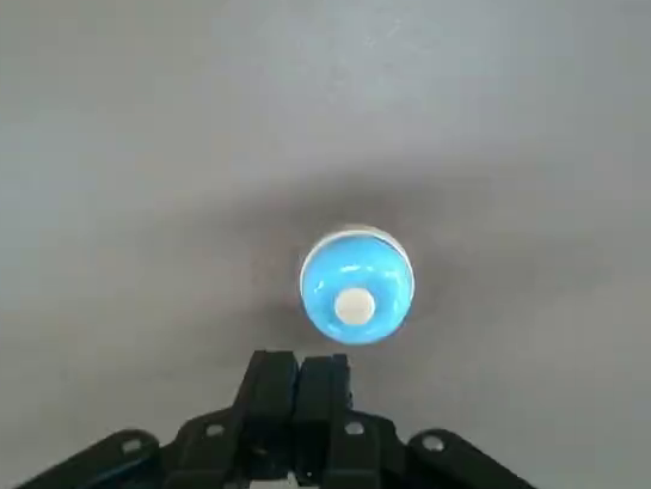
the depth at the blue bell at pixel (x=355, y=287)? Somewhere near 22.9 cm.
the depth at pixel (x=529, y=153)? Somewhere near 24.0 cm.
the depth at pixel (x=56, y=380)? Somewhere near 29.4 cm.
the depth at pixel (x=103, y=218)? Somewhere near 26.5 cm.
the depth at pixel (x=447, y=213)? Somewhere near 25.1 cm.
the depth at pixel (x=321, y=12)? Somewhere near 23.0 cm.
